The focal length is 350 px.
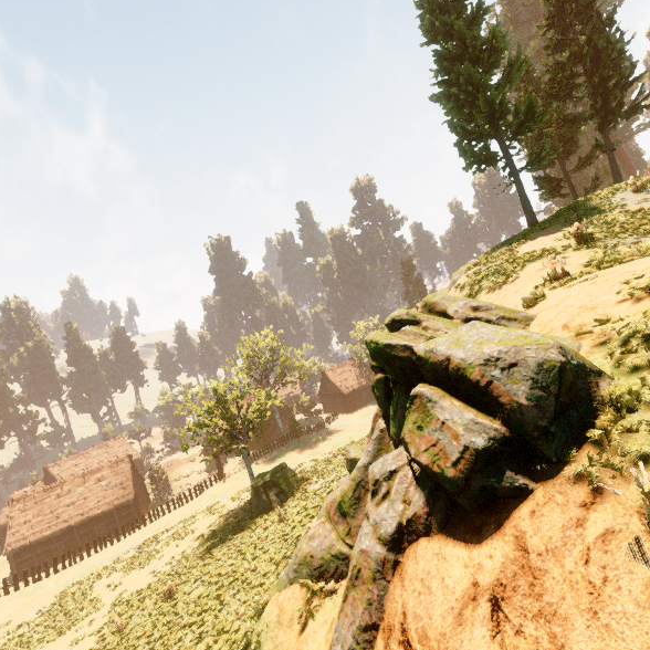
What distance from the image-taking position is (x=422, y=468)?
5.10 meters

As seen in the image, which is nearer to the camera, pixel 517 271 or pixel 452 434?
pixel 452 434

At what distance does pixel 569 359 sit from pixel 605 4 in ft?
251

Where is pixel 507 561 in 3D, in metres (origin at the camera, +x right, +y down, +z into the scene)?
(2.08, 2.68, 3.92)

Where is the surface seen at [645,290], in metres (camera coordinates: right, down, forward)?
(5.12, -0.55, 5.56)

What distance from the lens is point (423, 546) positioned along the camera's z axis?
16.5 feet

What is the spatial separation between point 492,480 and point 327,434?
47.5m

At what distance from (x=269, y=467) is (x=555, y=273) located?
37312 mm

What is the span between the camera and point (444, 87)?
18.2 meters

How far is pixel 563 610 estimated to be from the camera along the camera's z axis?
10.7ft

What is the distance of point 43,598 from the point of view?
26584mm

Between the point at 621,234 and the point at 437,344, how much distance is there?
38.5 ft

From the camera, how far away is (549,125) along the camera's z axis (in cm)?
2912

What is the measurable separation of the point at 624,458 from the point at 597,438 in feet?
1.14

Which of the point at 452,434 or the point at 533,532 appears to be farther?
the point at 452,434

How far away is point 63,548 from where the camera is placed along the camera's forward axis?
3933cm

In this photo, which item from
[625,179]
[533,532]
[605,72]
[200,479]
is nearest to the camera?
[533,532]

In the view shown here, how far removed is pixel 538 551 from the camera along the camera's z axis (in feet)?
12.2

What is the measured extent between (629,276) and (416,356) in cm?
452

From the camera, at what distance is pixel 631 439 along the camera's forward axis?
382 cm

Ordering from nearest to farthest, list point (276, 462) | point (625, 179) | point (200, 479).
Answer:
point (276, 462) < point (200, 479) < point (625, 179)

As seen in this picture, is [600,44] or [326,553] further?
[600,44]

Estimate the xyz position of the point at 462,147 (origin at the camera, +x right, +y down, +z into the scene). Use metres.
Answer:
(7.32, -9.37, 18.75)
